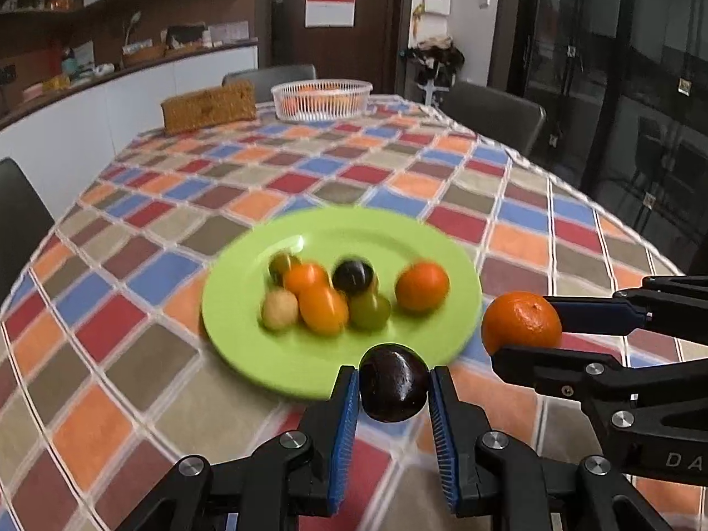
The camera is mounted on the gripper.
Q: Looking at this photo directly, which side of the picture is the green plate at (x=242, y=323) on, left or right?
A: left
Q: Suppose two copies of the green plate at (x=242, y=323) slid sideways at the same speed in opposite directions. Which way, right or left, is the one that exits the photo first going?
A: left
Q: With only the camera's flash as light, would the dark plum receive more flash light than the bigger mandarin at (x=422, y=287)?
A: yes
